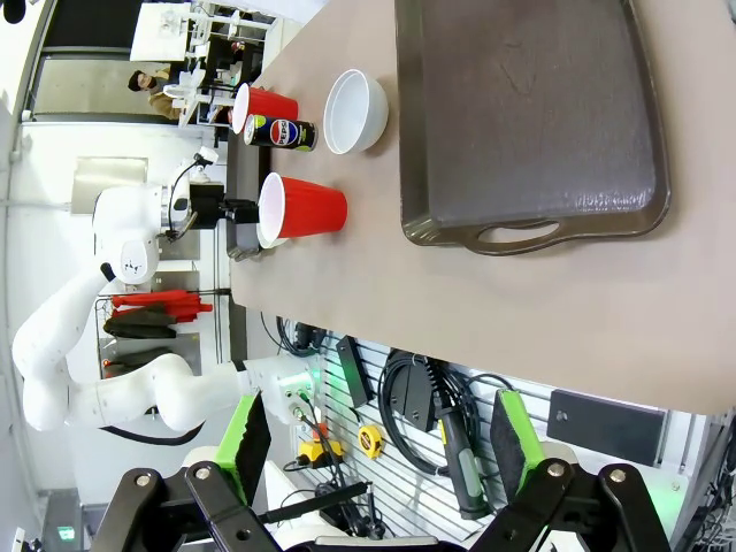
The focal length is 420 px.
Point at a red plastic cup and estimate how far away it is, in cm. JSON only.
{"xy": [294, 207], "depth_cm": 54.4}
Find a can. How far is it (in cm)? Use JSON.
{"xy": [265, 131], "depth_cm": 62.5}
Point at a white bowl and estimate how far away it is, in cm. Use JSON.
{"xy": [349, 92], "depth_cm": 53.2}
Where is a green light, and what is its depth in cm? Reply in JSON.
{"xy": [64, 531], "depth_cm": 276.7}
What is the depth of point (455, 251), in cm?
42.3
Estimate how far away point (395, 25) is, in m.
0.486
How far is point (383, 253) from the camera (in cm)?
52.9
